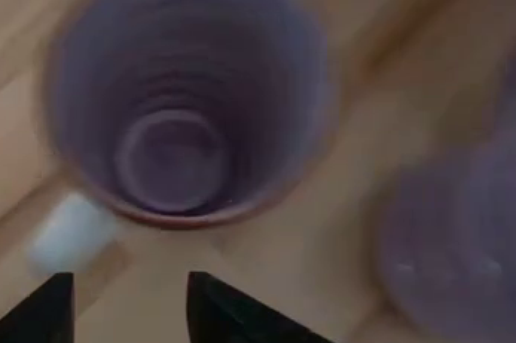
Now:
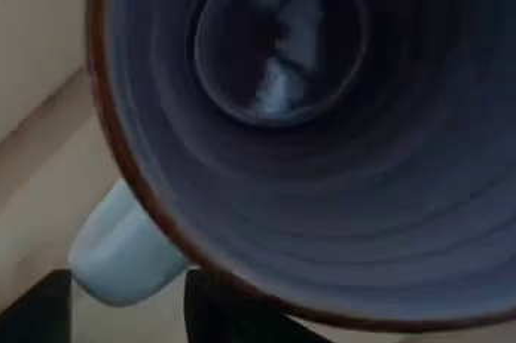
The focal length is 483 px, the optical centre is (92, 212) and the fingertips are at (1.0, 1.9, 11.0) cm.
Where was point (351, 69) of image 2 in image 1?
[220, 173]
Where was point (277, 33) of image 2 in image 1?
[173, 161]
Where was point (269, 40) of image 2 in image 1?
[169, 164]
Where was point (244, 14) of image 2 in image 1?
[155, 148]
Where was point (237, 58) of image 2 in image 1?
[151, 170]
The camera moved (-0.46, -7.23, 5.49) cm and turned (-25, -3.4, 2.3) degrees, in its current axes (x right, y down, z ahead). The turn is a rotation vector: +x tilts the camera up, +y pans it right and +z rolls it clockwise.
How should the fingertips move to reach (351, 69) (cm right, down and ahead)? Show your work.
Same point in image 1: (220, 173)
Lens distortion: small
Corrected for the turn = (220, 173) rotated by (25, 3.4, -2.3) degrees = (267, -73)
Disparity in y = -73 - 69 = -142 px
Pixels from centre = -73 - 212 = -285 px
Depth = (focal length * move down - pixels from centre * move ahead) / disparity = (483 * (-7.23) - (-285) * 5.49) / (-142) = (-3492.09 - (-1564.65)) / (-142) = -1927.44 / (-142) = 13.6 cm
Right of the camera = (x - centre x) * depth / focal length = (351 - 92) * 13.6 / 483 = 7.3 cm
Down from the camera = (y - centre y) * depth / focal length = (69 - 212) * 13.6 / 483 = -4.0 cm
From the fingertips = (right, down, depth) - fingertips = (7.3, -4.0, 13.6) - (1.0, 1.9, 11.0) = (6.3, -5.9, 2.6) cm
Between the fingers? no
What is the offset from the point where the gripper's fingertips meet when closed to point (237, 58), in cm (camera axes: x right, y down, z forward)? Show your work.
Same point in image 1: (151, 170)
Lens distortion: small
Corrected for the turn = (151, 170) rotated by (25, 3.4, -2.3) degrees = (185, -72)
Disparity in y = -72 - 58 = -130 px
Pixels from centre = -72 - 212 = -284 px
Depth = (focal length * move down - pixels from centre * move ahead) / disparity = (483 * (-7.23) - (-284) * 5.49) / (-130) = (-3492.09 - (-1559.16)) / (-130) = -1932.93 / (-130) = 14.9 cm
Right of the camera = (x - centre x) * depth / focal length = (237 - 92) * 14.9 / 483 = 4.5 cm
Down from the camera = (y - centre y) * depth / focal length = (58 - 212) * 14.9 / 483 = -4.8 cm
From the fingertips = (right, down, depth) - fingertips = (4.5, -4.8, 14.9) - (1.0, 1.9, 11.0) = (3.5, -6.7, 3.9) cm
Between the fingers? no
